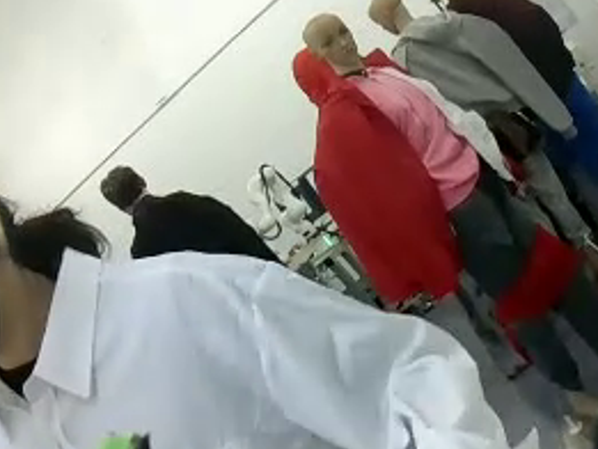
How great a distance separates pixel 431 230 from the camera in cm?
231.6

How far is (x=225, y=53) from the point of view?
4.88 meters

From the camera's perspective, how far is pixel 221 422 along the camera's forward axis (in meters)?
0.81

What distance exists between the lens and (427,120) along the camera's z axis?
2.34 meters

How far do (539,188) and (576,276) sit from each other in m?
0.81

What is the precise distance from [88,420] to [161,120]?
4.43m

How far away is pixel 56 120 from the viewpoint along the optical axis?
17.358 feet

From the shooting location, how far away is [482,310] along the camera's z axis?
3.12 m

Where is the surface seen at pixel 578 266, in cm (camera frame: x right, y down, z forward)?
(83.2, 13.0, 236.5)

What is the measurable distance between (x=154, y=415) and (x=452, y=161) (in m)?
1.67

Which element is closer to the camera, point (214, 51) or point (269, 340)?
point (269, 340)

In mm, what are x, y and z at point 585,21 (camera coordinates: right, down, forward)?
(1588, -1127, 4305)

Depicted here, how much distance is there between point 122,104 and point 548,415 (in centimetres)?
346.5

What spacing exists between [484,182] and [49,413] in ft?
5.71

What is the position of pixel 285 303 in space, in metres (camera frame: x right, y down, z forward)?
(-0.014, 0.079, 0.826)

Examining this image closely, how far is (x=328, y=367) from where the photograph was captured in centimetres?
80.5

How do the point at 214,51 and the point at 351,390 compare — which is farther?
the point at 214,51

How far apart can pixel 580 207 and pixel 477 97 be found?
0.62 m

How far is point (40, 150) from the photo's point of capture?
5.39 meters

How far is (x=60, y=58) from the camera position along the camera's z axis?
513.7 cm
